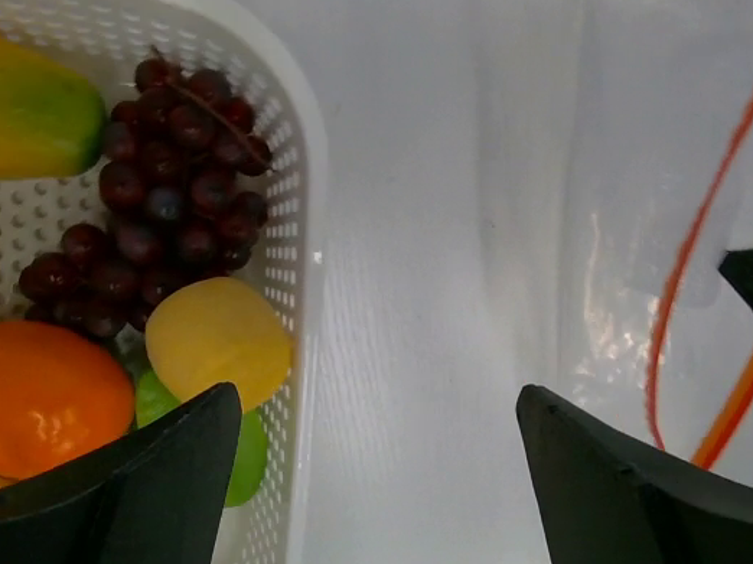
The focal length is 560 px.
Operator check: the yellow rounded fruit at 221,335 left or right of TCP?
=> Left
Operator check: the yellow-green fruit at 6,113 left or right of TCP?
=> Left
Operator check: the orange at 29,393 left or right of TCP?
=> Left
how much further does the gripper need to advance to be level with the orange at 29,393
=> 5.6 centimeters
Quick check: fingertips to the yellow rounded fruit at 221,335, along the approach axis, how far?
=> 7.3 centimeters
Project the fingertip-to-yellow-green fruit at 6,113 vector onto the approach axis: how long is it?
=> 13.4 centimeters
